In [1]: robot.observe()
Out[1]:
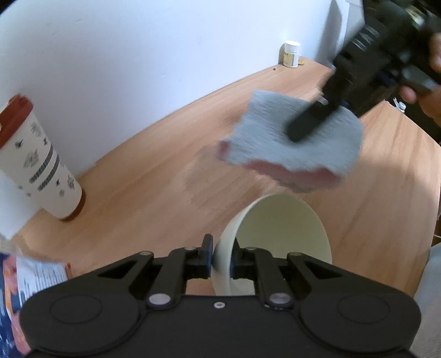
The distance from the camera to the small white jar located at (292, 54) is 48.4cm.
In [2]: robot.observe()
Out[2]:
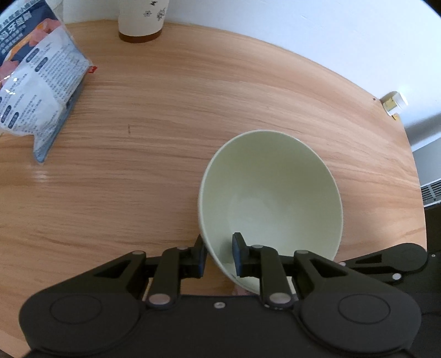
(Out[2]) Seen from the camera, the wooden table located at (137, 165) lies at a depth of 17.3cm.
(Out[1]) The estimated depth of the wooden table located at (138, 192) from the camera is 31.2cm.
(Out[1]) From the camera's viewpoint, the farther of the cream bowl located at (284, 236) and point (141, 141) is point (141, 141).
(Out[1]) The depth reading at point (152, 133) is 38.8cm.
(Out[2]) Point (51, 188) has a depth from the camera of 14.1cm.
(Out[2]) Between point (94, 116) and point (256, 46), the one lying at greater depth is point (256, 46).
